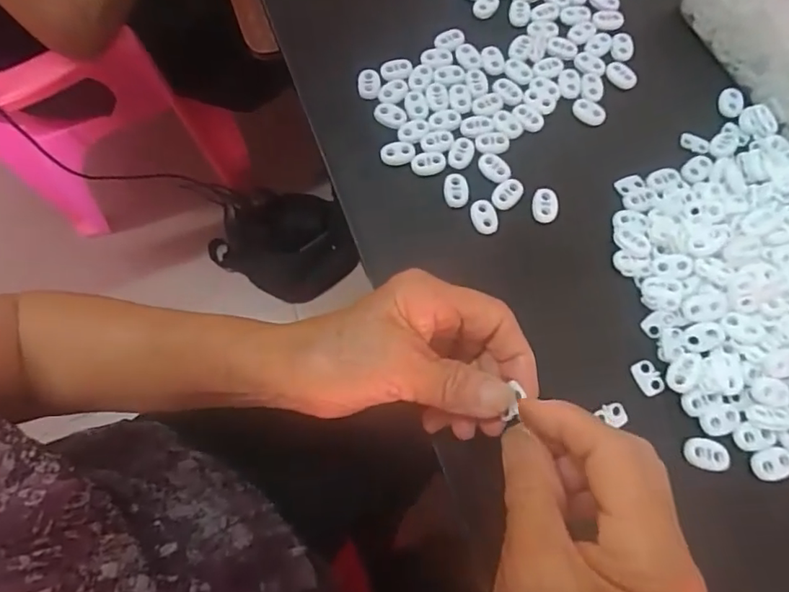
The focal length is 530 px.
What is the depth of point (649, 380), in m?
0.300
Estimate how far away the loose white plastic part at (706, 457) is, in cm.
28.6
